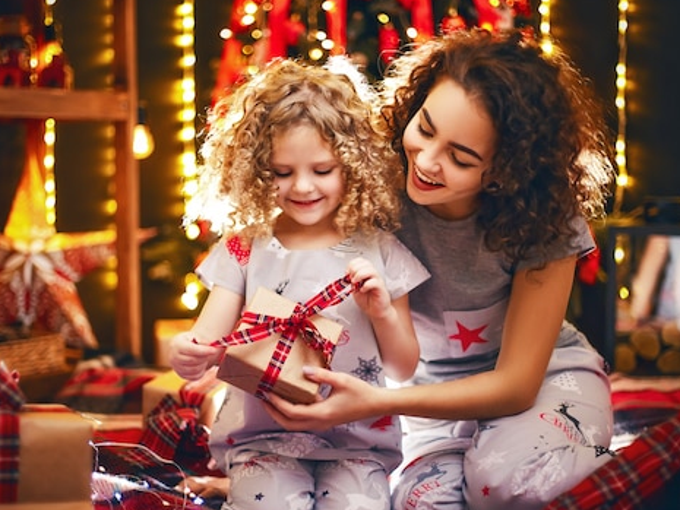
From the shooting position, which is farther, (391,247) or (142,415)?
(142,415)

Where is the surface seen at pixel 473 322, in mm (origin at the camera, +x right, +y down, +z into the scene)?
(250, 127, 2064)

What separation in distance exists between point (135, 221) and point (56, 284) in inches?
12.6

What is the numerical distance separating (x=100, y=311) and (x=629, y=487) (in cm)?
265

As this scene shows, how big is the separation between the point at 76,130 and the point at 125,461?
196 centimetres

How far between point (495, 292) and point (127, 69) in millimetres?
1760

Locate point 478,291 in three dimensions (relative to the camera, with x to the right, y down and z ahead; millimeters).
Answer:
(258, 68, 2039)

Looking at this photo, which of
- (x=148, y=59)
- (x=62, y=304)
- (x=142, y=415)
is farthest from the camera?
(x=148, y=59)

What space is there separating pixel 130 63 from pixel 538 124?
1.86 metres

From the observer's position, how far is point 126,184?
3.42m

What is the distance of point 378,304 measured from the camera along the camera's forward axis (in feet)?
5.95

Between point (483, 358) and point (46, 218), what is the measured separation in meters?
1.80

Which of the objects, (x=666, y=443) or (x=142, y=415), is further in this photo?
(x=142, y=415)

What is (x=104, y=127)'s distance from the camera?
3.96 meters

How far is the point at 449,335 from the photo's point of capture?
2084 mm

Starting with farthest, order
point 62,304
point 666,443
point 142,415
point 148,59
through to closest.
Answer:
1. point 148,59
2. point 62,304
3. point 142,415
4. point 666,443

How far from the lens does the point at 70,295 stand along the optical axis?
3.41 metres

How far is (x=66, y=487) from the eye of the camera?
1.58 m

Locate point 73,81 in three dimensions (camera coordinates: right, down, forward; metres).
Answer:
(-0.95, -0.62, 3.87)

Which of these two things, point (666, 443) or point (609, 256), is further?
point (609, 256)

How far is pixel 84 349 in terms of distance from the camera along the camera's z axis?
3.37 meters

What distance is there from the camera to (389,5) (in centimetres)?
319

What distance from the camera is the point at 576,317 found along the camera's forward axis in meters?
3.98
